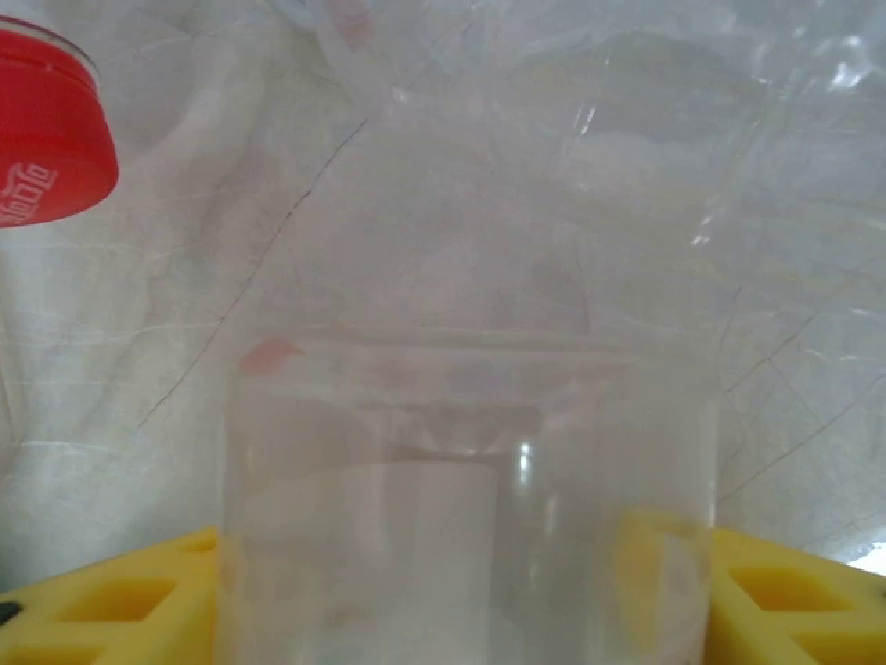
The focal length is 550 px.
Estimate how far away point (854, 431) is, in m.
0.085
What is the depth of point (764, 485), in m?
0.088
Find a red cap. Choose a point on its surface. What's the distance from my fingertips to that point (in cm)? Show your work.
Where the fingertips would meet: pixel (445, 539), depth ≈ 9.3 cm
Red cap: pixel (49, 118), depth ≈ 7.7 cm
Forward = object depth − fingertip depth = 7.7 − 9.3 = -1.6 cm
Right of the fingertips ≈ -5.7 cm
Down from the fingertips ≈ -6.6 cm
Distance = √(forward² + right² + down²) = √((-1.6)² + (-5.7)² + (-6.6)²) = 8.9 cm
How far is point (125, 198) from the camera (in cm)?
11.3
